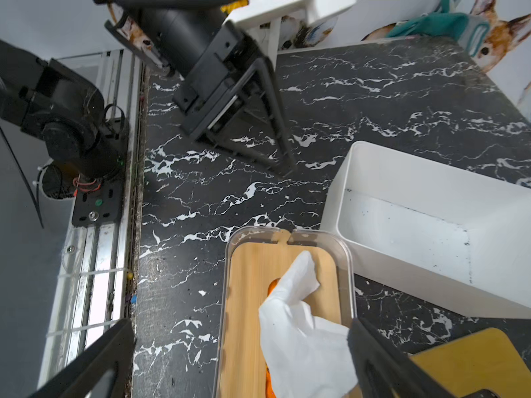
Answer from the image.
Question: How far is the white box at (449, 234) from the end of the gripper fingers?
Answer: ~380 millimeters

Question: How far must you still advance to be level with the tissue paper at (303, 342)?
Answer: ~38 millimeters

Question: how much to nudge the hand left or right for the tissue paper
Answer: right by 43 millimeters

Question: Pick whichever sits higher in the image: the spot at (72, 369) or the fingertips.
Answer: the fingertips

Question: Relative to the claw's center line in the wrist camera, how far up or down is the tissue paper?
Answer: down by 67 millimeters

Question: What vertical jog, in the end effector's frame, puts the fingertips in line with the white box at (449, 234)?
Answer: down by 97 millimeters

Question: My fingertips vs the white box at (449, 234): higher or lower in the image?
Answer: lower

